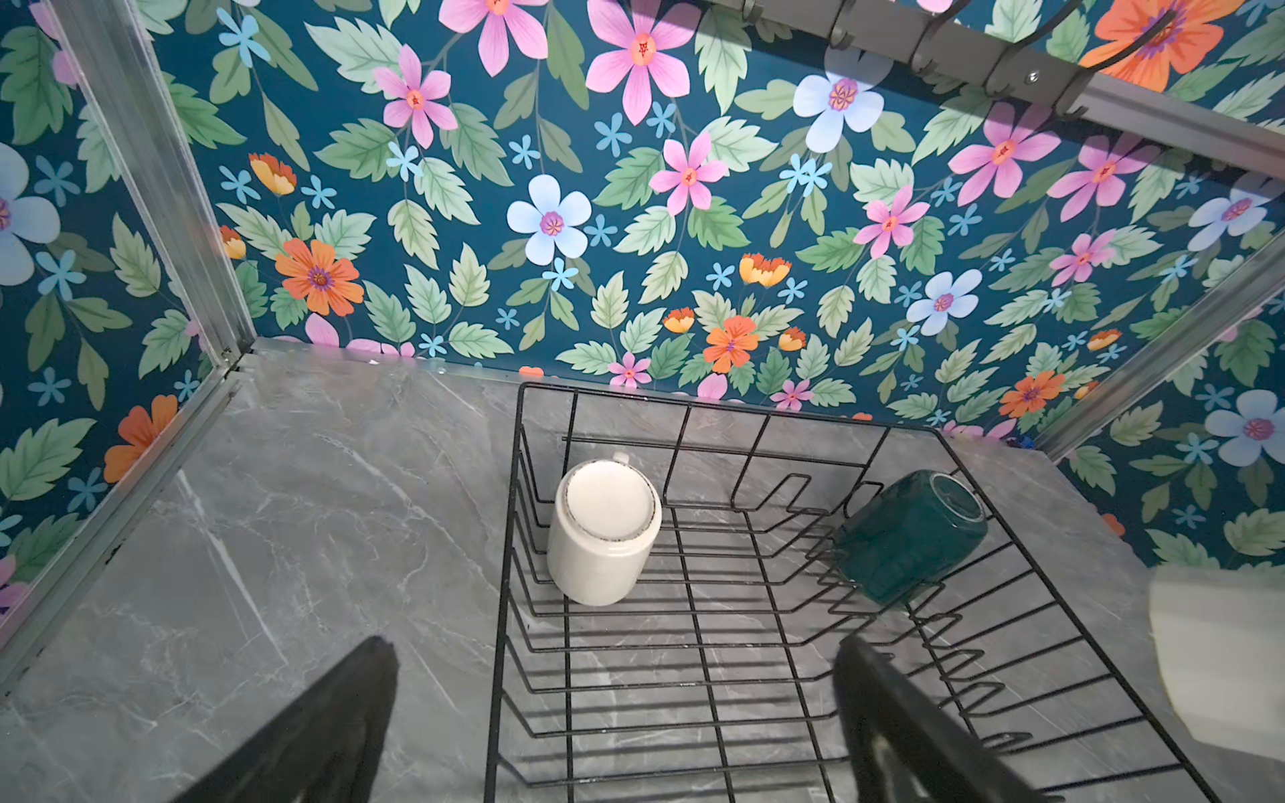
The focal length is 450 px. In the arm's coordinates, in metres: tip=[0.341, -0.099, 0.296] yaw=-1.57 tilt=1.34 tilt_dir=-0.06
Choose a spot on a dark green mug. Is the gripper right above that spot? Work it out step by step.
Dark green mug: pixel (917, 528)
Where the gripper would land: below the image
Offset right in the image ≈ 0.296 m
Offset up in the image ≈ 0.185 m
Image right, in the arm's axes = (cos(yaw), sin(yaw)) = (cos(-1.57), sin(-1.57)) = (0.001, -1.000)
Image up, in the arm's axes = (-sin(yaw), cos(yaw)) = (1.000, 0.001)
Move = offset right × image right + offset up × image up = 0.296 × (0.001, -1.000) + 0.185 × (1.000, 0.001) = (0.185, -0.296) m
New position = tip + move = (0.341, -0.099) + (0.185, -0.296) = (0.526, -0.395) m
Length of the move = √(0.185² + (-0.296)²) = 0.349 m
Lined up (within 0.02 m)? 0.349 ≥ 0.02, so no
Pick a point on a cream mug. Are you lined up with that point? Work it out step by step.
Cream mug: pixel (604, 525)
Where the gripper would land: below the image
Offset right in the image ≈ 0.028 m
Offset up in the image ≈ 0.155 m
Image right, in the arm's axes = (cos(yaw), sin(yaw)) = (cos(-1.57), sin(-1.57)) = (0.001, -1.000)
Image up, in the arm's axes = (-sin(yaw), cos(yaw)) = (1.000, 0.001)
Move = offset right × image right + offset up × image up = 0.028 × (0.001, -1.000) + 0.155 × (1.000, 0.001) = (0.155, -0.028) m
New position = tip + move = (0.341, -0.099) + (0.155, -0.028) = (0.496, -0.127) m
Length of the move = √(0.155² + (-0.028)²) = 0.158 m
Lined up (within 0.02 m)? 0.158 ≥ 0.02, so no
